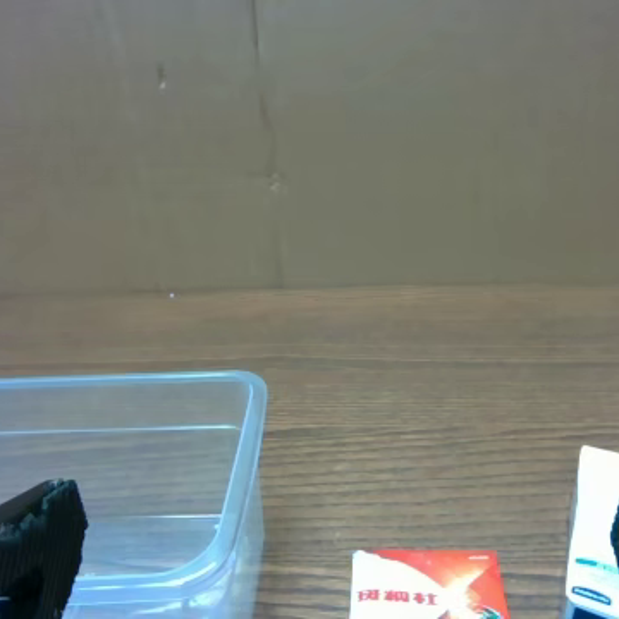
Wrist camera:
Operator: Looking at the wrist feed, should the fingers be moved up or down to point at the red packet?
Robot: Down.
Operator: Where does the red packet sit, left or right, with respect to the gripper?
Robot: Right.
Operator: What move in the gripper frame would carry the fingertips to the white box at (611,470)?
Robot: Right by 14.6 centimetres, then down by 13.5 centimetres, then forward by 16.7 centimetres.
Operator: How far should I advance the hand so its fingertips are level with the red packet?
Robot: 10.7 centimetres.
